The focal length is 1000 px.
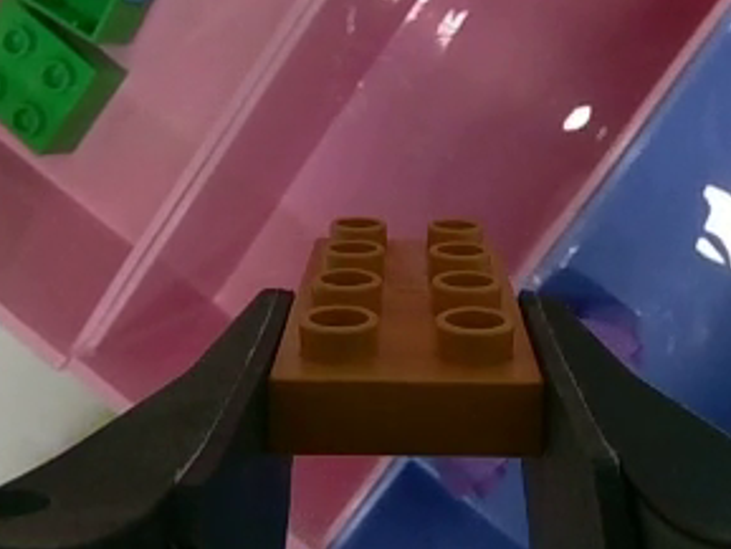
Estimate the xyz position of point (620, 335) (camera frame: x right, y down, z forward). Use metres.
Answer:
(0.063, 0.015, 0.246)

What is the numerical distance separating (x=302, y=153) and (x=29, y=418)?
129mm

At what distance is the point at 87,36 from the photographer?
27.8 centimetres

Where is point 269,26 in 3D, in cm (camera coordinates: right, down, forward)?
(-2.8, -7.2, 28.7)

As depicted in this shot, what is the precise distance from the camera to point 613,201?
0.887 ft

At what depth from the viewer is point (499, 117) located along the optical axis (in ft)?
0.902

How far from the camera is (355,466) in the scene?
0.257 m

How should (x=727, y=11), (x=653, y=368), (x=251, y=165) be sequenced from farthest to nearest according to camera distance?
1. (x=653, y=368)
2. (x=251, y=165)
3. (x=727, y=11)

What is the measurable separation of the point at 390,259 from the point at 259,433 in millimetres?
56

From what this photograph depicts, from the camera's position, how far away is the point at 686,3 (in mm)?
255

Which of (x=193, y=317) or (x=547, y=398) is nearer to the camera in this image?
(x=547, y=398)

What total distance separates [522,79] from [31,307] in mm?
141

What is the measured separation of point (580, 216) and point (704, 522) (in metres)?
0.147

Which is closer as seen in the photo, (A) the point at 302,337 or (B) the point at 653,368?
(A) the point at 302,337

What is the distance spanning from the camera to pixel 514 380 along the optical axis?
11.3 cm

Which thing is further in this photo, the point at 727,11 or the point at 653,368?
the point at 653,368

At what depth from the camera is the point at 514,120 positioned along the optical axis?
0.274m

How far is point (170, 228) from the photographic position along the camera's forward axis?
0.233 meters

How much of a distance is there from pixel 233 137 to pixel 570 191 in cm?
9.7

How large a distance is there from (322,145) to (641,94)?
92 mm

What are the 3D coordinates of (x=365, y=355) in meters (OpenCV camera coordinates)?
(0.000, 0.009, 0.119)

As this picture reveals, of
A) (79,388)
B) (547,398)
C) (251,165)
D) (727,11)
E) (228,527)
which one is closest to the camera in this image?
(228,527)

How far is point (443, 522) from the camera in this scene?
27.9 cm
